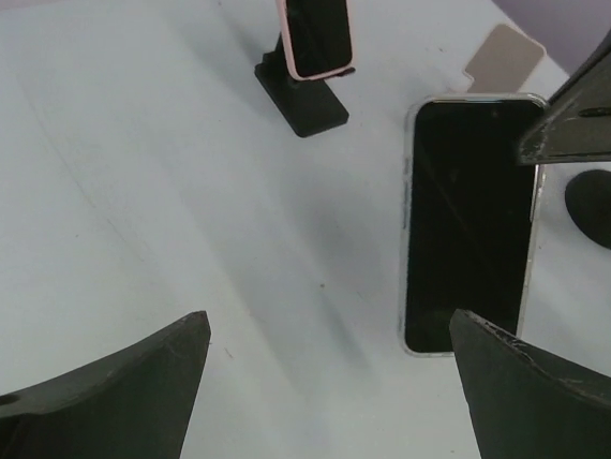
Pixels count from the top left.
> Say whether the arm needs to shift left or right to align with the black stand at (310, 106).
Left
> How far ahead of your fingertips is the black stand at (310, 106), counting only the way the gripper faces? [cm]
About 36.1 cm
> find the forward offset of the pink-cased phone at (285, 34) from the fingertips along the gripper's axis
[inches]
About 13.3 in
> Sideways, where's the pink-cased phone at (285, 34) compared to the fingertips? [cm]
Left 4.3 cm
